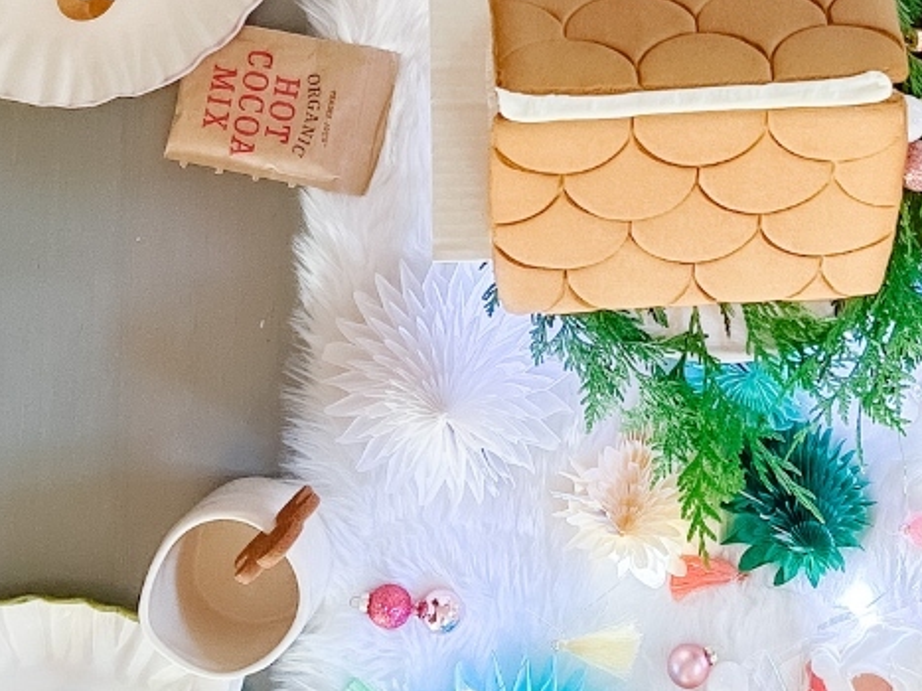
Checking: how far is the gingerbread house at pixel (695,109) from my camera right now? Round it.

94 cm

